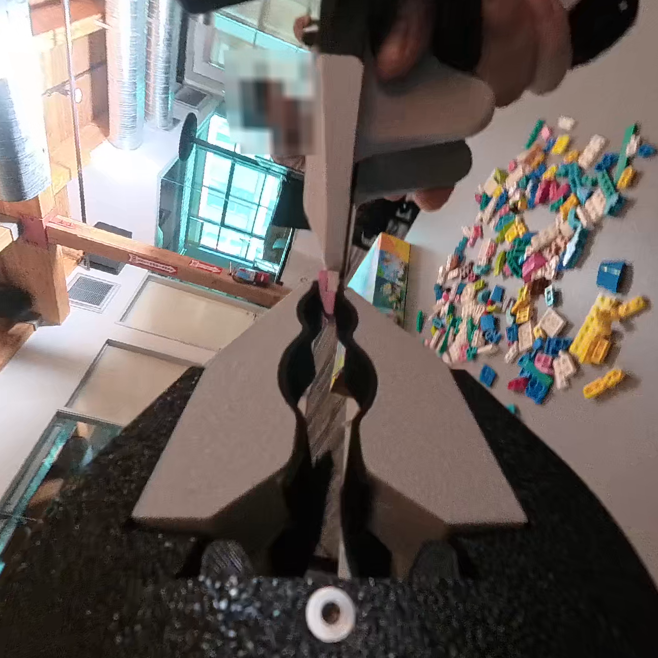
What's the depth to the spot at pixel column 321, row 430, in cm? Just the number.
381.4
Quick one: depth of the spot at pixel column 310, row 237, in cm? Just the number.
491.6
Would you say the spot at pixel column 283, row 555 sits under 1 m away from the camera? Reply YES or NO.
YES
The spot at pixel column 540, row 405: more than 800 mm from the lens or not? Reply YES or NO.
NO
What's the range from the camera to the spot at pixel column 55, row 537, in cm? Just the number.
6.1
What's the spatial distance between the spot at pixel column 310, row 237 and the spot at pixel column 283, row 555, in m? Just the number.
4.652
